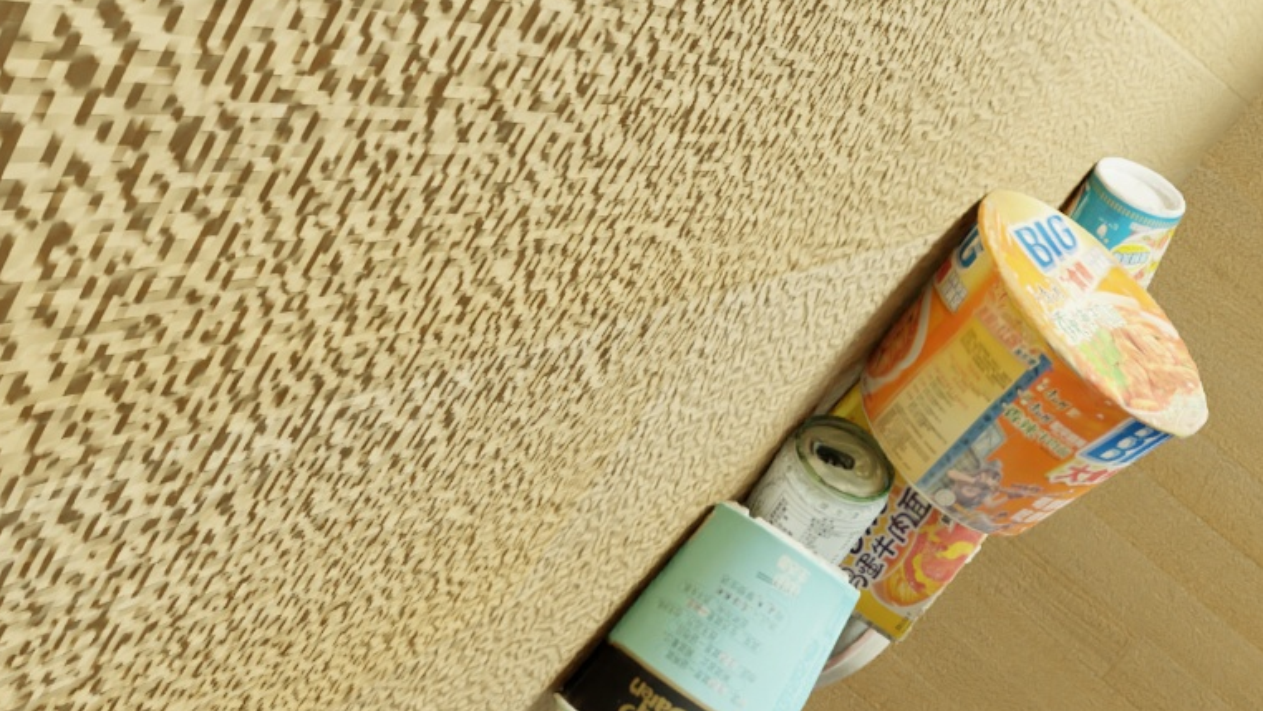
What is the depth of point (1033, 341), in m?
0.70
